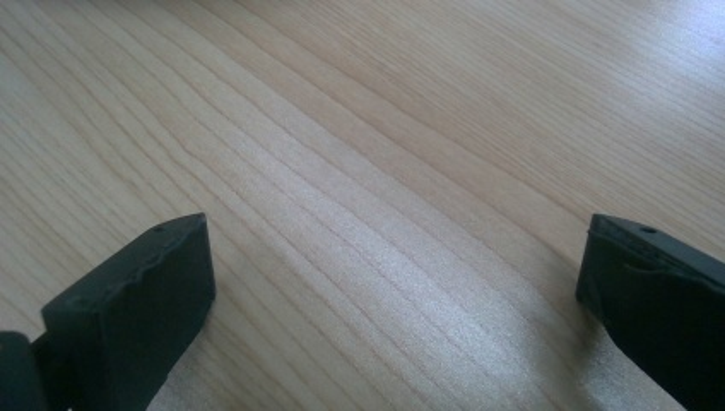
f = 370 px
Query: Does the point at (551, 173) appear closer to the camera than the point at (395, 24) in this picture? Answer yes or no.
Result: yes
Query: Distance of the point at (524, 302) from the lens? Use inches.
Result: The point at (524, 302) appears at a camera distance of 3.8 in.
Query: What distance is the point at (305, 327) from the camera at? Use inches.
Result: In this image, the depth of the point at (305, 327) is roughly 3.6 in.
